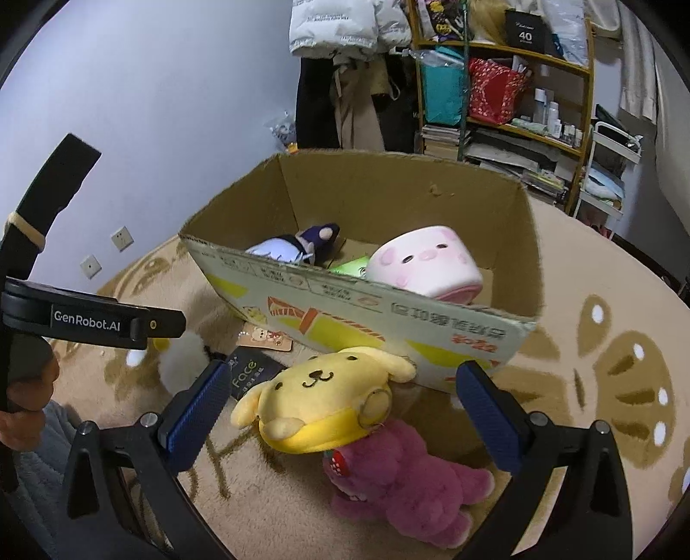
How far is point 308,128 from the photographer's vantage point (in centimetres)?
98.6

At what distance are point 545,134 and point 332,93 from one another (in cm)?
84.6

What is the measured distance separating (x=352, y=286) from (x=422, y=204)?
14.6cm

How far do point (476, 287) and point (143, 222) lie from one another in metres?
1.250

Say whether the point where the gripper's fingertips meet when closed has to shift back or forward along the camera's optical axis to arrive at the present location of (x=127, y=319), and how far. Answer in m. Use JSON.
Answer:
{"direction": "back", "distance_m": 0.031}

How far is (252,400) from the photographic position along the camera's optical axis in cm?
14.8

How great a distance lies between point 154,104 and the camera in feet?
2.208

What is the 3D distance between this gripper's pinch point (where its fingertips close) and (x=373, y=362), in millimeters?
29

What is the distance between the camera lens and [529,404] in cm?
15.8

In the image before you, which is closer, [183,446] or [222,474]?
[183,446]

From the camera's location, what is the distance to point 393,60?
2.770ft

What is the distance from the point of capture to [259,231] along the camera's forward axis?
0.266 m

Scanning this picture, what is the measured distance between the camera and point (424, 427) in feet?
0.555

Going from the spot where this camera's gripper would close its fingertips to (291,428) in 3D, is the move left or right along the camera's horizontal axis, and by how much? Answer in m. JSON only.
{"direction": "left", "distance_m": 0.028}

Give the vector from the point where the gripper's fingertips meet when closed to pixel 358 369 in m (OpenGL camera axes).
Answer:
(0.007, -0.011, -0.017)

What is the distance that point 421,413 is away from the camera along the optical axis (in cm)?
17.7

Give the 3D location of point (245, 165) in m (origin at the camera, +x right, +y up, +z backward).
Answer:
(-0.468, 0.574, -1.116)

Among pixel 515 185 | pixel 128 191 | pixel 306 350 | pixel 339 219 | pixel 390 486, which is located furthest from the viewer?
pixel 128 191

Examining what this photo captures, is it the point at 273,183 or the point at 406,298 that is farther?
the point at 273,183

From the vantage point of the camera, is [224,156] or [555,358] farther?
[224,156]

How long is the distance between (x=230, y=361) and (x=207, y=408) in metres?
0.137

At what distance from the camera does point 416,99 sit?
0.940 meters

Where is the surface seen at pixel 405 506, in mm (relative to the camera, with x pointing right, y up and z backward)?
(34, -121, -106)

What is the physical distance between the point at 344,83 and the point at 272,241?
0.996 metres

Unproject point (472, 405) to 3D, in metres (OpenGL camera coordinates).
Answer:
(0.048, -0.045, -0.084)

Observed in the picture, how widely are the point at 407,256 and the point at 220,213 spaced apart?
16.3 cm

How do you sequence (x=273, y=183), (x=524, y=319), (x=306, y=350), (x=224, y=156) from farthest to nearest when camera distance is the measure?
(x=224, y=156) > (x=273, y=183) > (x=306, y=350) > (x=524, y=319)
